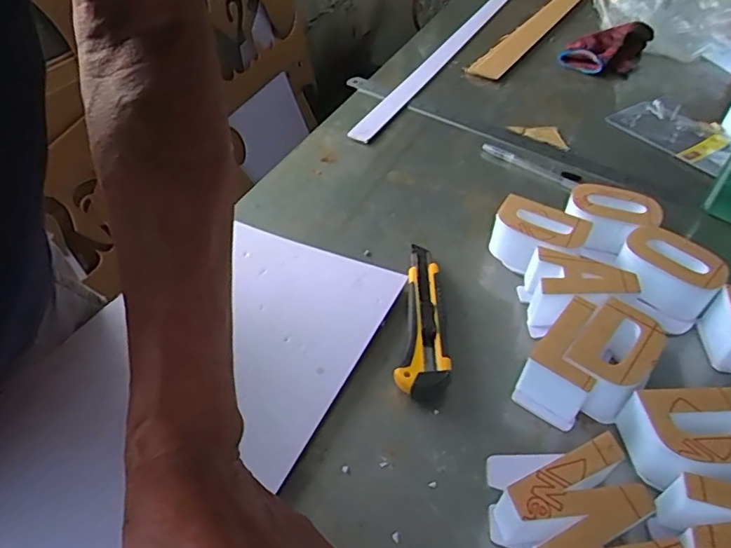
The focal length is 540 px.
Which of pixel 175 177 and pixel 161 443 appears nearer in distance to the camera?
pixel 161 443

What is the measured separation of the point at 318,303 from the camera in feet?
1.577

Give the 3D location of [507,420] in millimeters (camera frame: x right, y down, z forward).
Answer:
(108, 111, 411)

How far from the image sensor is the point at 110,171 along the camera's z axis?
274mm

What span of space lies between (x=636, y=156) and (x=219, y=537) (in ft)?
2.084

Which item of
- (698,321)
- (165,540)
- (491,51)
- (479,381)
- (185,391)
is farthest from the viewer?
(491,51)

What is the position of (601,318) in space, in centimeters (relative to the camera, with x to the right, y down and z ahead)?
(18.6, 3.5, 42.8)

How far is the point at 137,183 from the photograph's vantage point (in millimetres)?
272

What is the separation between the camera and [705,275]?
0.469 m

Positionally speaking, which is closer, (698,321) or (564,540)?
(564,540)

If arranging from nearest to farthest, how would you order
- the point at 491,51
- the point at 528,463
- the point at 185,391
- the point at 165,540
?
1. the point at 165,540
2. the point at 185,391
3. the point at 528,463
4. the point at 491,51

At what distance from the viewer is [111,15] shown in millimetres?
263

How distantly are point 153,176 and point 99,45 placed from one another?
0.247 ft

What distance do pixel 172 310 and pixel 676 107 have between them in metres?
0.732

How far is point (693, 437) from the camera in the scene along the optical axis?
35.8 cm

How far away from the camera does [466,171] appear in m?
0.652

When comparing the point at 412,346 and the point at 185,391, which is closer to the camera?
the point at 185,391

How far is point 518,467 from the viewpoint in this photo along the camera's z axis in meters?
0.379

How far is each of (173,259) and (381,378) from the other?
0.690 ft

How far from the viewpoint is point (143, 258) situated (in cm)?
27.4

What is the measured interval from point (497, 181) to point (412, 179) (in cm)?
10.2

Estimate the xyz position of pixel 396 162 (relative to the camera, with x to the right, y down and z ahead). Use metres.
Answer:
(0.037, -0.134, 0.651)

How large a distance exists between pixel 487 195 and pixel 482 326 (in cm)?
19.5
